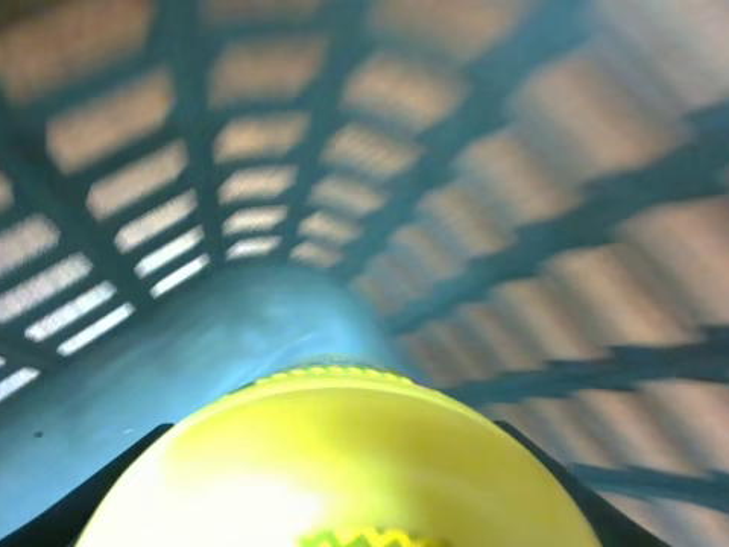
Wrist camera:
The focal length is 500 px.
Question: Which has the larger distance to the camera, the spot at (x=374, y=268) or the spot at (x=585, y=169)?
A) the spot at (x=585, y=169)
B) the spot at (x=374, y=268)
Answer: B) the spot at (x=374, y=268)

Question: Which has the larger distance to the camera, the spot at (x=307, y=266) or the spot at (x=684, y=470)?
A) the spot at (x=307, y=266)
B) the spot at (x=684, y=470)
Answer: A) the spot at (x=307, y=266)

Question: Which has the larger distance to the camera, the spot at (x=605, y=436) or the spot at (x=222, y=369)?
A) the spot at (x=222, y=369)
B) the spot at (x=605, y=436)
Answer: A) the spot at (x=222, y=369)

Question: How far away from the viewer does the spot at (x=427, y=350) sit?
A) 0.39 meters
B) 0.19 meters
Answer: B) 0.19 meters

